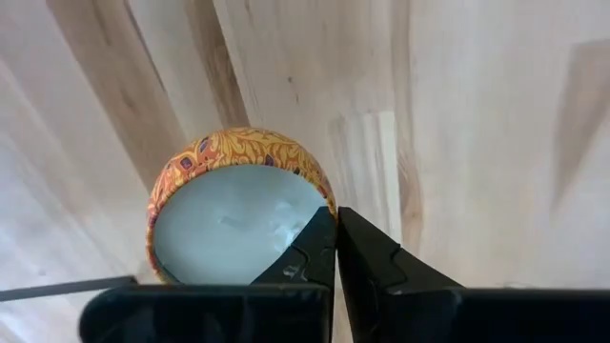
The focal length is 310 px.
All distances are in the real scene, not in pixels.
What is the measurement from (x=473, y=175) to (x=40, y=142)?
0.952 feet

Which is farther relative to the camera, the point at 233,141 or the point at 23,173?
the point at 23,173

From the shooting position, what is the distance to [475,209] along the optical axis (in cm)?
21.8

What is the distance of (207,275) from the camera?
0.358 ft

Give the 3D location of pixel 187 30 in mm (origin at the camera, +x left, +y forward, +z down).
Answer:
(65, 166, -78)

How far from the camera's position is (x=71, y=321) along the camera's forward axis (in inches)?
12.08

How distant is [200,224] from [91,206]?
0.180m

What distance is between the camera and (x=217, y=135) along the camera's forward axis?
0.318ft

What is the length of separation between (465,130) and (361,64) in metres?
0.077

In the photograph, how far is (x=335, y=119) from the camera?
0.188 meters

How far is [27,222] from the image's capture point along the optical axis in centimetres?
24.2

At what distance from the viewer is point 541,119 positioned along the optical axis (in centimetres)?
18.3

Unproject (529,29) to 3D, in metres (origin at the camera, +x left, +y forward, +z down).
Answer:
(-0.116, 0.158, -0.075)

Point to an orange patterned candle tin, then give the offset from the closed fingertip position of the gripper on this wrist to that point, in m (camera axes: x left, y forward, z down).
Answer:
(233, 208), offset (0.035, -0.006, -0.007)

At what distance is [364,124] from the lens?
18.9cm

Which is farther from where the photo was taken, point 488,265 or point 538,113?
point 488,265

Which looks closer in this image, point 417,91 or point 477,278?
point 417,91

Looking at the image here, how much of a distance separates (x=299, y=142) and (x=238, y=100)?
4.5 centimetres
